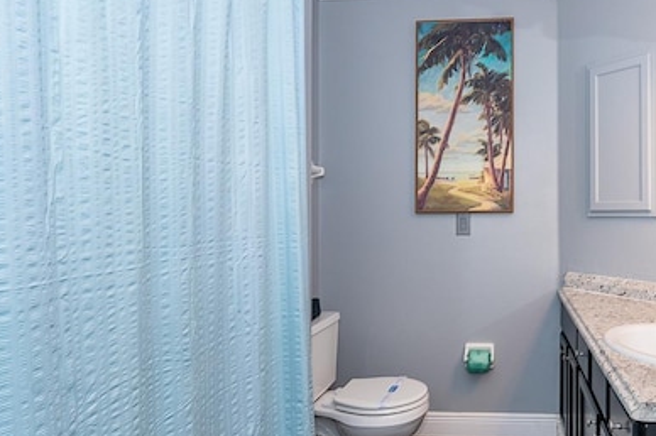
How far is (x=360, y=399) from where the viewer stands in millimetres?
2704

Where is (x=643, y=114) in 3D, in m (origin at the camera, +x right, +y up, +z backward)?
(1.36, 0.45, -2.63)

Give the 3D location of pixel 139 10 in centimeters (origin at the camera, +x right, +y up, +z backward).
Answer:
(-34, 37, -110)

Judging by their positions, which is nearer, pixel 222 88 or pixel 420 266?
pixel 222 88

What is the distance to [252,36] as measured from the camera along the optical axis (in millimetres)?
1655

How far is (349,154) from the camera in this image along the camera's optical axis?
3.35 metres

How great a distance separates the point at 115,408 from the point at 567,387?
2.34m

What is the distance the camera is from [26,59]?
2.71ft

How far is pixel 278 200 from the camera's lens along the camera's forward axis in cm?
186

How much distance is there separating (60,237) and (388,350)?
260 centimetres

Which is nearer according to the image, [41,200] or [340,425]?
[41,200]

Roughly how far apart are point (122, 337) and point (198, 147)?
1.50ft

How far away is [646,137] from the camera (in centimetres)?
261

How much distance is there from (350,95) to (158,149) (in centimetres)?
225

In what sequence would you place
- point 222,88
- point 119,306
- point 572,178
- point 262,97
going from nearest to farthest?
point 119,306 < point 222,88 < point 262,97 < point 572,178

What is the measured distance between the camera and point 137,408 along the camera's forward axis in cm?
112

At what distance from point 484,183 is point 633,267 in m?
0.82

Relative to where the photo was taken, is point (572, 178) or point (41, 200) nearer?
point (41, 200)

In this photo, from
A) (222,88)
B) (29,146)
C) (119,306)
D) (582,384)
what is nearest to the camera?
(29,146)

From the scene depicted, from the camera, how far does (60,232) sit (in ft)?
3.03

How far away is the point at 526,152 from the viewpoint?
3165 millimetres

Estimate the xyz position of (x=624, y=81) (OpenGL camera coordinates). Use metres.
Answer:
(1.33, 0.61, -2.72)

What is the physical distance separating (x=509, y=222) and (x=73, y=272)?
2611mm
